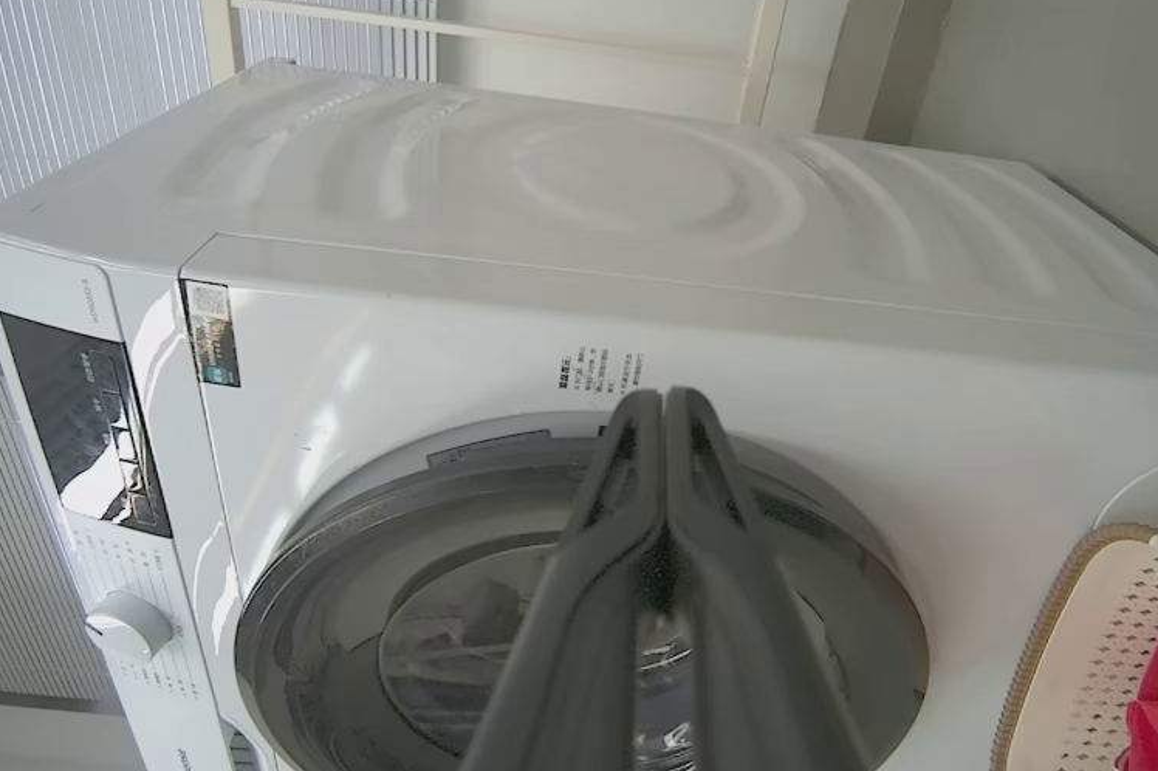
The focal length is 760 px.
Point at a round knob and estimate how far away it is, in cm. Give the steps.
Location: (127, 627)
Edges: (100, 600), (154, 654)
Size in the image = √((154 − 100)² + (654 − 600)²) = 76 px
Actual size ≈ 5.2 cm
Distance from the camera = focal length × actual size / size in the image = 760 × 5.2 / 76 = 52.0 cm
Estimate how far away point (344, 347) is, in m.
0.417
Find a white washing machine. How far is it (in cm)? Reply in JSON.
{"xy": [341, 294], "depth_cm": 40.1}
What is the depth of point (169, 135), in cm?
54.9
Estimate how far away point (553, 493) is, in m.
0.424
